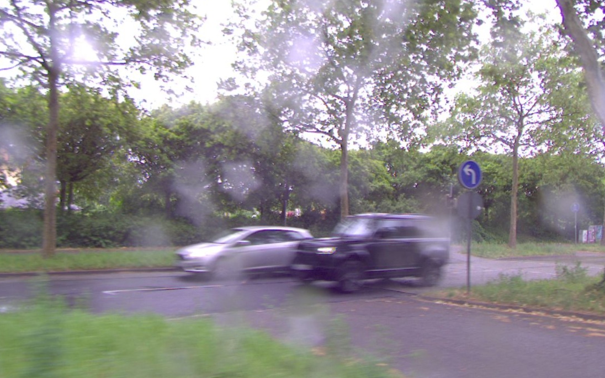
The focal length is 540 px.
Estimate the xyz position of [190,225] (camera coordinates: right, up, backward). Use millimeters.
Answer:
(-5134, -1635, -24602)

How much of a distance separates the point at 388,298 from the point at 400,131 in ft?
56.8

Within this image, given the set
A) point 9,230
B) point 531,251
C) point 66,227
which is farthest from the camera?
point 531,251

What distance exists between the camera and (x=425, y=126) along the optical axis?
31.2m

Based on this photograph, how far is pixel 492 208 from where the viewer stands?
152ft

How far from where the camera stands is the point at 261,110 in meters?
19.7

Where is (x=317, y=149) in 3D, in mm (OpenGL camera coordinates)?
(764, 1990, -29536)

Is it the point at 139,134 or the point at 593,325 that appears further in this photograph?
the point at 139,134

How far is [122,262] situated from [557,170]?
1274 inches

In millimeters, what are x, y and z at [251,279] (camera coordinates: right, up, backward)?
(-1344, -2294, -14141)

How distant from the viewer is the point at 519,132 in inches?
1216

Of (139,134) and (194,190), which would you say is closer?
(139,134)

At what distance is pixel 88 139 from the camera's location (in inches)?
962

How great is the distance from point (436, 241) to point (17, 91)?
1649cm

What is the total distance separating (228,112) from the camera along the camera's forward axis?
66.5ft

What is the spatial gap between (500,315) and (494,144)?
81.4ft

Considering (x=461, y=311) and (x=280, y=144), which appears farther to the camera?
(x=280, y=144)

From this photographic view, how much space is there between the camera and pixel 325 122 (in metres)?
22.7

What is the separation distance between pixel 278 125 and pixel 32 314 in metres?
20.0

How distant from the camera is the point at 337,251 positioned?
14.0 meters

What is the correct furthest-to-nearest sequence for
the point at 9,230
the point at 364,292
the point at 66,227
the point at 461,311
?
the point at 66,227 → the point at 9,230 → the point at 364,292 → the point at 461,311

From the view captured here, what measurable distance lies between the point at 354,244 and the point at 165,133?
46.4 ft

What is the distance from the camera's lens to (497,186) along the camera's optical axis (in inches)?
1518
